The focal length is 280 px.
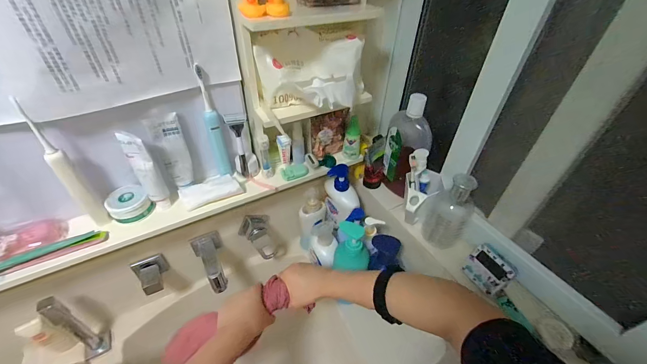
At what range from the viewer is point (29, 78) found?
35.2 cm

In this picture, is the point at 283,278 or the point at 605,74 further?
the point at 283,278

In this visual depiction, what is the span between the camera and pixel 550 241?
0.540 meters

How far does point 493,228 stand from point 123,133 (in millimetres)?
692

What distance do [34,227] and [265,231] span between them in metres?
0.392

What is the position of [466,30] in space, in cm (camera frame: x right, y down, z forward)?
(24.7, -26.3, 48.4)

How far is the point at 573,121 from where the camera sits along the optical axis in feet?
1.414

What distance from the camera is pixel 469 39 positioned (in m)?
0.481

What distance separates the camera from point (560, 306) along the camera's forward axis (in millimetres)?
465

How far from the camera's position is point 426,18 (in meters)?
0.556

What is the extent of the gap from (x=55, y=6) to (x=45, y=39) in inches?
1.63

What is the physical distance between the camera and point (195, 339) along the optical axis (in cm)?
46.3

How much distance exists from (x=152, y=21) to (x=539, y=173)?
0.689m

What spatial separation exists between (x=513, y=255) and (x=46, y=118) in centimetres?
76.9

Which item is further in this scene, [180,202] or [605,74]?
[180,202]

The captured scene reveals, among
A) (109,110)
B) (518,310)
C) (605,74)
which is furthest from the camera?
(518,310)

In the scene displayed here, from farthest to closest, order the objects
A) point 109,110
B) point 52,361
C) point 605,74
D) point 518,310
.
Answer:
point 52,361 → point 518,310 → point 109,110 → point 605,74

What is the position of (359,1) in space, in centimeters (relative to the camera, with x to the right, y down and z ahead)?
(6.4, -31.9, 49.4)

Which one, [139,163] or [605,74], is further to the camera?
[139,163]

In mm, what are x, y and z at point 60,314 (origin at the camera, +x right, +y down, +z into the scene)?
(-487, 246, 518)

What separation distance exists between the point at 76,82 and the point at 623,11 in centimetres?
71.3

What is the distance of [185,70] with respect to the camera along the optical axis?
452 mm

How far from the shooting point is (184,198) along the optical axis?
1.750 feet
